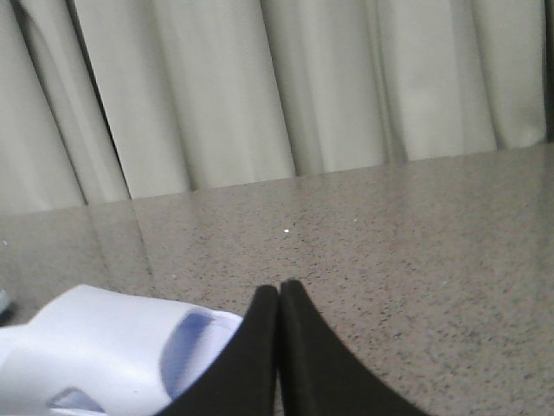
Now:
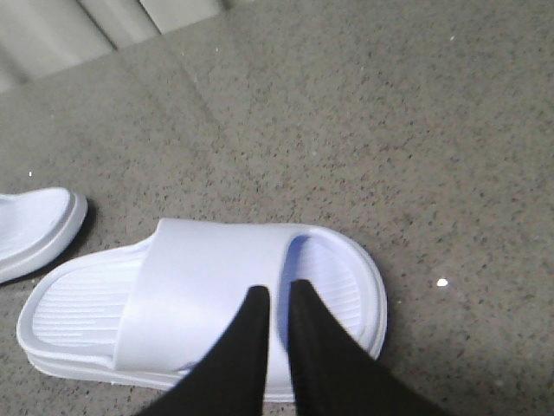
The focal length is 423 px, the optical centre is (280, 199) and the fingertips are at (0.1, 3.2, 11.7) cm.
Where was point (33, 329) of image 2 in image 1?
out of view
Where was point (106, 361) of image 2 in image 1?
out of view
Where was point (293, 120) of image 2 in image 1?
[225, 257]
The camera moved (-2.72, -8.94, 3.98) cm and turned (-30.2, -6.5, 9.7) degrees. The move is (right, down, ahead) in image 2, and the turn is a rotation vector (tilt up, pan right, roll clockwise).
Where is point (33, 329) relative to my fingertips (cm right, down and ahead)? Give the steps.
In image 1: out of view, so can't triangulate
Estimated depth ≈ 27.8 cm
Right of the camera = (x − centre x) × depth / focal length = (33 − 280) × 27.8 / 423 = -16.2 cm
Down from the camera = (y − centre y) × depth / focal length = (329 − 199) × 27.8 / 423 = 8.5 cm
Offset = (right, down, depth) − fingertips = (-16.2, 8.5, 27.8) − (0.1, 3.2, 11.7) = (-16.3, 5.3, 16.1) cm
Would the fingertips close on that exact spot? no
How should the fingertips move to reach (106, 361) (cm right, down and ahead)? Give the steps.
In image 1: out of view, so can't triangulate
Estimated depth ≈ 23.3 cm
Right of the camera = (x − centre x) × depth / focal length = (106 − 280) × 23.3 / 423 = -9.6 cm
Down from the camera = (y − centre y) × depth / focal length = (361 − 199) × 23.3 / 423 = 8.9 cm
Offset = (right, down, depth) − fingertips = (-9.6, 8.9, 23.3) − (0.1, 3.2, 11.7) = (-9.7, 5.7, 11.6) cm
Would the fingertips close on that exact spot? no
